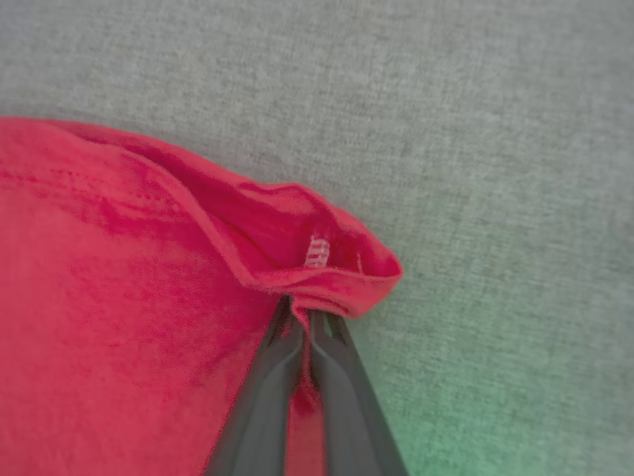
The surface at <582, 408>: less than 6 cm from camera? No
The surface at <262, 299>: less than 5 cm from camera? No
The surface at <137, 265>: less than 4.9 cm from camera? No
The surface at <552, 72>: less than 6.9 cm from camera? No
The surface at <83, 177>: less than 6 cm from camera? No
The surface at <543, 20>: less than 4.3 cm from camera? No
